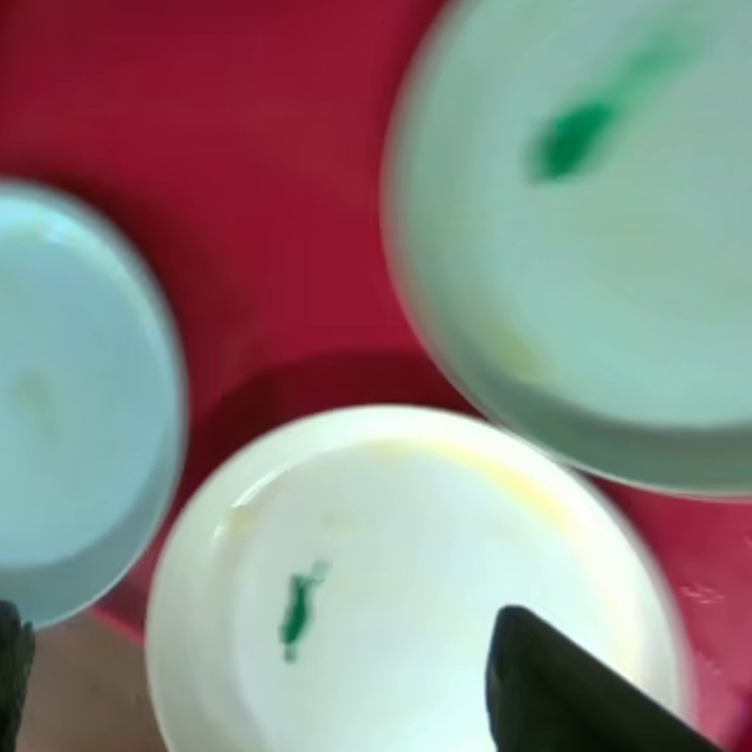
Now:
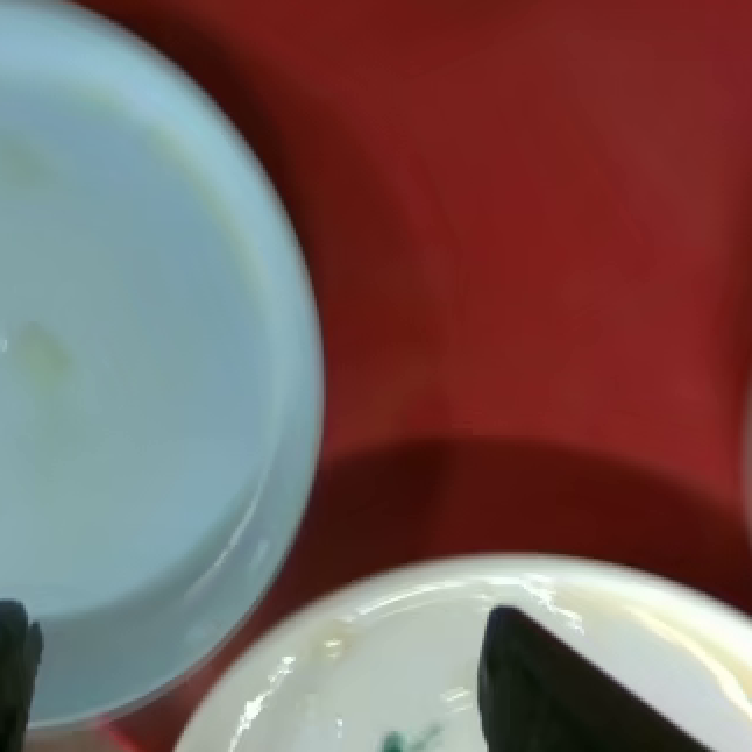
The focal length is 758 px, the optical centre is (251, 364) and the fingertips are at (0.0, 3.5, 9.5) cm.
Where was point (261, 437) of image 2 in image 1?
[162, 402]
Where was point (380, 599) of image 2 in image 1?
[256, 481]
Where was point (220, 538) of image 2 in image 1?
[153, 471]
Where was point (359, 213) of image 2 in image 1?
[183, 254]
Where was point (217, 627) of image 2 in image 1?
[155, 521]
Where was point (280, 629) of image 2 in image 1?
[199, 517]
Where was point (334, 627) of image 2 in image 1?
[234, 513]
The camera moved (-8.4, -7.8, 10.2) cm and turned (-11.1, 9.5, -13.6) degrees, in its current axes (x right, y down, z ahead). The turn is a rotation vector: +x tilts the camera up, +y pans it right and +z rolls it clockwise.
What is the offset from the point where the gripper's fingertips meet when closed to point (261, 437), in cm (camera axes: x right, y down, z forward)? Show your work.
Same point in image 1: (162, 402)
Lens distortion: small
With the camera's turn undone = (162, 402) rotated by (11.1, -9.5, 13.6) degrees = (41, 216)
Shift in y = 216 - 437 = -221 px
Pixels from centre = 216 - 364 = -148 px
Depth = (focal length * move down - pixels from centre * move ahead) / shift = (758 * (-7.8) - (-148) * 10.2) / (-221) = (-5912.4 - (-1509.6)) / (-221) = -4402.8 / (-221) = 19.9 cm
Right of the camera = (x - centre x) * depth / focal length = (261 - 251) * 19.9 / 758 = 0.3 cm
Down from the camera = (y - centre y) * depth / focal length = (437 - 364) * 19.9 / 758 = 1.9 cm
Offset = (right, down, depth) - fingertips = (0.3, 1.9, 19.9) - (0.0, 3.5, 9.5) = (0.3, -1.6, 10.4) cm
If I closed now, would that point be between the fingertips? no
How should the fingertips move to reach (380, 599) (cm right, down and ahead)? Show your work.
Same point in image 1: (256, 481)
Lens distortion: small
With the camera's turn undone = (256, 481) rotated by (11.1, -9.5, 13.6) degrees = (120, 318)
Shift in y = 318 - 599 = -281 px
Pixels from centre = 318 - 364 = -46 px
Depth = (focal length * move down - pixels from centre * move ahead) / shift = (758 * (-7.8) - (-46) * 10.2) / (-281) = (-5912.4 - (-469.2)) / (-281) = -5443.2 / (-281) = 19.4 cm
Right of the camera = (x - centre x) * depth / focal length = (380 - 251) * 19.4 / 758 = 3.3 cm
Down from the camera = (y - centre y) * depth / focal length = (599 - 364) * 19.4 / 758 = 6.0 cm
Offset = (right, down, depth) - fingertips = (3.3, 6.0, 19.4) - (0.0, 3.5, 9.5) = (3.3, 2.5, 9.9) cm
If I closed now, would that point be between the fingertips? no
